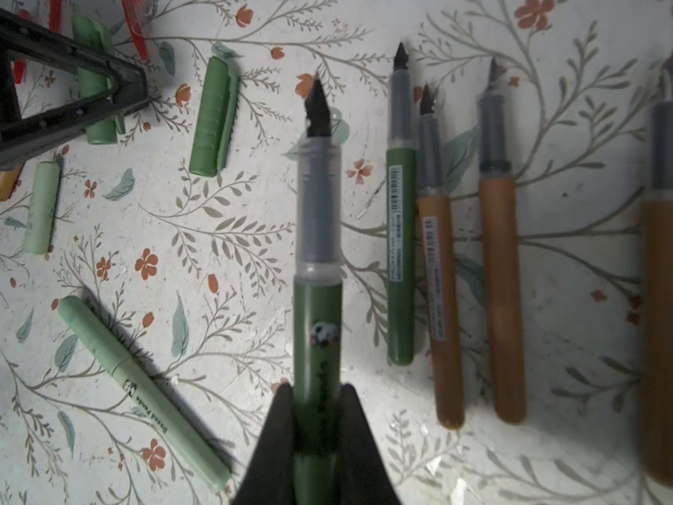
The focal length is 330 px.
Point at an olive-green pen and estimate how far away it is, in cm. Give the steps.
Position in the image: (401, 139)
Opposite edges: (398, 364), (403, 45)
Apparent size = √((403 − 398)² + (364 − 45)²) = 319 px
Physical size ≈ 12.2 cm
Distance from the camera = focal length × physical size ÷ apparent size = 330 × 12.2 ÷ 319 = 12.6 cm
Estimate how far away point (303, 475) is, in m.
0.067
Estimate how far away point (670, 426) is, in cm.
9.6
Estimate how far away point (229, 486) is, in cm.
15.8
